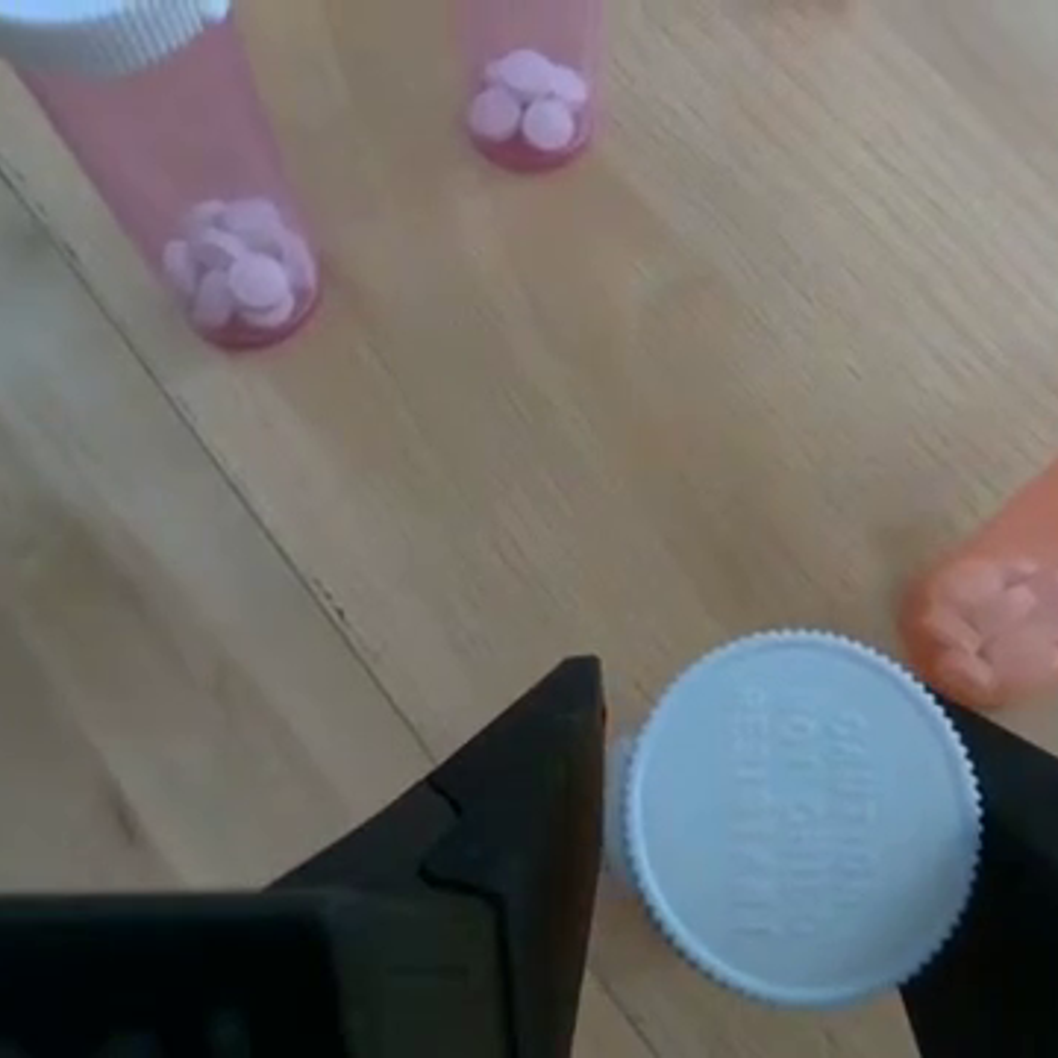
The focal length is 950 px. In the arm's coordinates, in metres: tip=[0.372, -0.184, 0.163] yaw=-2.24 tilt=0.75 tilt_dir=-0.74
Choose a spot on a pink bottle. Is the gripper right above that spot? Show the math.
Pink bottle: at (133, 63)
Where the gripper would land: (712, 730)
Error right in the image ≈ -0.064 m
Error up in the image ≈ 0.053 m
Image right, in the arm's axes = (cos(yaw), sin(yaw)) = (cos(-2.24), sin(-2.24)) = (-0.620, -0.784)
Image up, in the arm's axes = (-sin(yaw), cos(yaw)) = (0.784, -0.620)
Move = error right * image right + error up * image up = -0.064 * (-0.620, -0.784) + 0.053 * (0.784, -0.620) = (0.081, 0.017) m
Goal = tip + move = (0.372, -0.184) + (0.081, 0.017) = (0.453, -0.167) m
Length of the move = sqrt(0.081^2 + 0.017^2) = 0.083 m
Lined up (within 0.02 m)? 0.083 >= 0.02, so no
